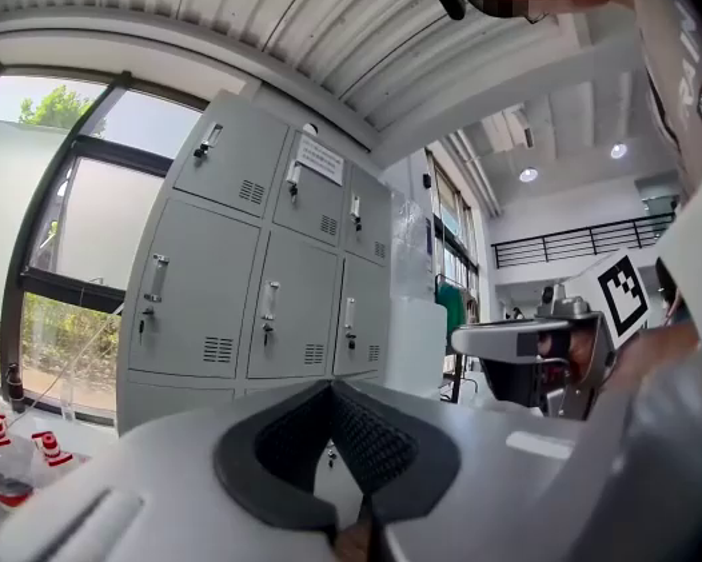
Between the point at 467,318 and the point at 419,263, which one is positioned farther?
the point at 467,318

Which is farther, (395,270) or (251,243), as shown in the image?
(395,270)

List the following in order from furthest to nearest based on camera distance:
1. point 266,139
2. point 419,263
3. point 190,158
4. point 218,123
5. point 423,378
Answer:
point 419,263
point 423,378
point 266,139
point 218,123
point 190,158

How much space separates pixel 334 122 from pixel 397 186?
3.059 feet

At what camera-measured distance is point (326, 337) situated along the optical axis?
25.74 inches

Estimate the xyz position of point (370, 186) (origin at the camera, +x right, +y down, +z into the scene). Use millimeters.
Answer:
(98, -460, 928)

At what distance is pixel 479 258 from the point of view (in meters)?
5.43

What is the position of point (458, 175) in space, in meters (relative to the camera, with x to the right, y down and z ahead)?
(2.826, -2.730, 4.645)

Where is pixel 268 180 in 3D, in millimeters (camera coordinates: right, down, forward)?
(-254, -320, 567)

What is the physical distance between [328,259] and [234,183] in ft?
1.28

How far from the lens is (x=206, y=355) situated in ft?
1.31

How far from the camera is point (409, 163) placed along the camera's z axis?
2.38m

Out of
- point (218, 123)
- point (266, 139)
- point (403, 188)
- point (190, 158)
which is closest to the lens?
point (190, 158)

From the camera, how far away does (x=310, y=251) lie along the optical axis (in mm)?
649

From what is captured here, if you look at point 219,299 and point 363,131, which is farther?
point 363,131

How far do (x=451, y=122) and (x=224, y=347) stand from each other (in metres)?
2.03

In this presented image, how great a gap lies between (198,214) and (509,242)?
773.4 centimetres

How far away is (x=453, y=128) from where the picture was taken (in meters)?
1.36

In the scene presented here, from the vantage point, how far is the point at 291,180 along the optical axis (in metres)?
0.62

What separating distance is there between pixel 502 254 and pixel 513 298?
1.46 metres

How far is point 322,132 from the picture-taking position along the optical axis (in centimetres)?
139.0

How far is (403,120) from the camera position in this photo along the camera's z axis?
153.7 cm

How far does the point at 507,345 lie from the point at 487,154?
21.059 ft
